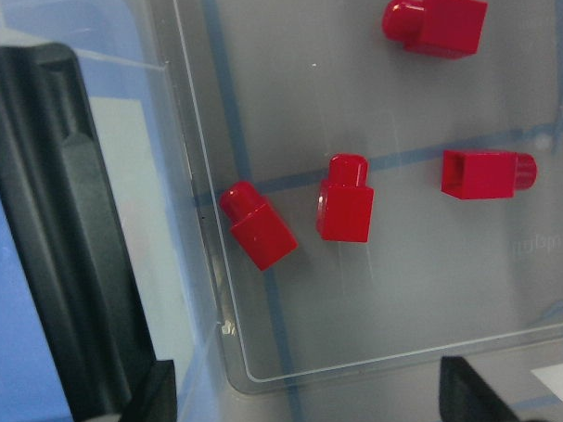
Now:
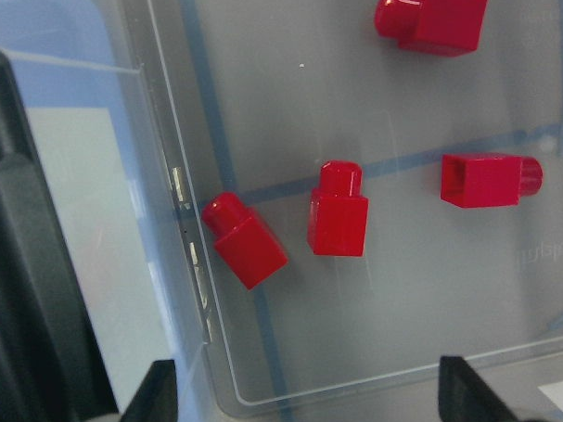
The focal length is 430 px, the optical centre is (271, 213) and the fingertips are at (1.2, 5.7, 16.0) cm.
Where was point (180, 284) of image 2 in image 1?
[197, 264]
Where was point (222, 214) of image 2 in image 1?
[237, 201]
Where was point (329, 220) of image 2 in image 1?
[337, 207]
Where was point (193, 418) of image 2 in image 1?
[207, 392]
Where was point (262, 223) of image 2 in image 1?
[275, 211]
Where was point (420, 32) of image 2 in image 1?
[424, 36]
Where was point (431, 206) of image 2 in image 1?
[432, 198]
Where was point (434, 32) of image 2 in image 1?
[437, 36]
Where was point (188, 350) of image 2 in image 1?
[204, 326]
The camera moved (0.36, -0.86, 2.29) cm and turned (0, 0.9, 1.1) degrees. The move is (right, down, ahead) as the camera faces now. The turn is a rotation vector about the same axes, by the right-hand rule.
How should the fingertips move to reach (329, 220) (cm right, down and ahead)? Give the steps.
In image 1: (337, 207)
Lens distortion: small
Without the rotation = (337, 207) rotated by (0, -0.9, -1.1) degrees = (330, 206)
Disparity in y = 206 - 220 = -14 px
Pixels from centre = 206 - 213 = -7 px
Depth = (focal length * move down - pixels from centre * move ahead) / disparity = (430 * (-0.86) - (-7) * 2.29) / (-14) = (-369.8 - (-16.03)) / (-14) = -353.77 / (-14) = 25.3 cm
Right of the camera = (x - centre x) * depth / focal length = (329 - 271) * 25.3 / 430 = 3.4 cm
Down from the camera = (y - centre y) * depth / focal length = (220 - 213) * 25.3 / 430 = 0.4 cm
From the fingertips = (right, down, depth) - fingertips = (3.4, 0.4, 25.3) - (1.2, 5.7, 16.0) = (2.2, -5.3, 9.3) cm
Would the fingertips close on that exact spot? no
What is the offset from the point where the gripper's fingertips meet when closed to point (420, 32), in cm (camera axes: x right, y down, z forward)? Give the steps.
In image 1: (424, 36)
Lens distortion: small
Without the rotation = (424, 36) rotated by (0, -0.9, -1.1) degrees = (413, 34)
Disparity in x = 413 - 420 = -7 px, too small to triangulate
Depth by eye: about 24.1 cm
Right of the camera = (x - centre x) * depth / focal length = (420 - 271) * 24.1 / 430 = 8.4 cm
Down from the camera = (y - centre y) * depth / focal length = (32 - 213) * 24.1 / 430 = -10.1 cm
From the fingertips = (right, down, depth) - fingertips = (8.4, -10.1, 24.1) - (1.2, 5.7, 16.0) = (7.2, -15.8, 8.1) cm
Would the fingertips close on that exact spot? no
